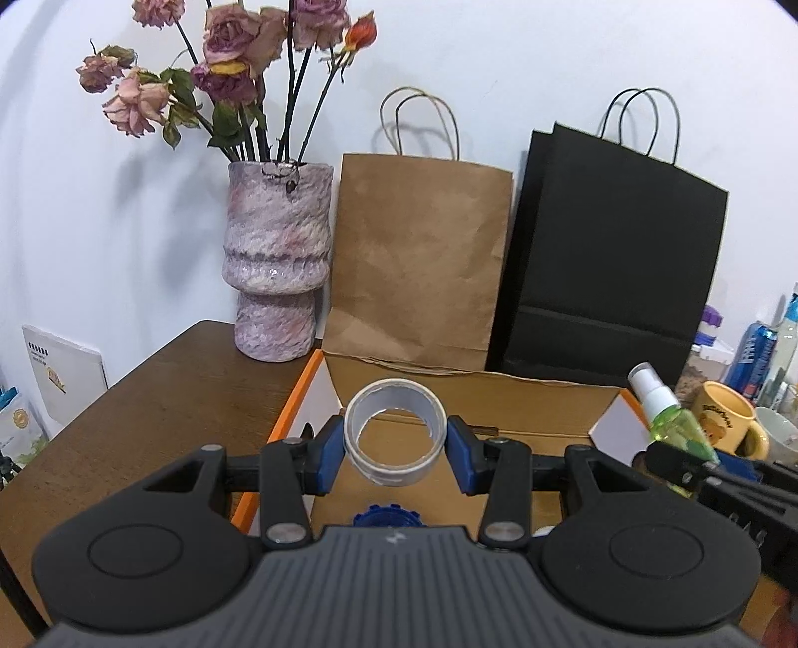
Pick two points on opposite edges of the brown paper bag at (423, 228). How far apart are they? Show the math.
Actual size: about 20.9 cm
Edge pixels: (337, 217), (505, 240)
Size in pixels = sqrt((505 - 337)^2 + (240 - 217)^2) = 170 px
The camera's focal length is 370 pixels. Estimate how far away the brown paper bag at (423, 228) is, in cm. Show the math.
Distance from the camera = focal length * actual size / size in pixels = 370 * 20.9 / 170 = 45.5 cm
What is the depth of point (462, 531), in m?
0.060
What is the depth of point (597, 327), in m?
0.389
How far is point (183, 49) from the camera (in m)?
0.395
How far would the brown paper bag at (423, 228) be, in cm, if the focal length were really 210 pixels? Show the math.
Distance from the camera = focal length * actual size / size in pixels = 210 * 20.9 / 170 = 25.8 cm
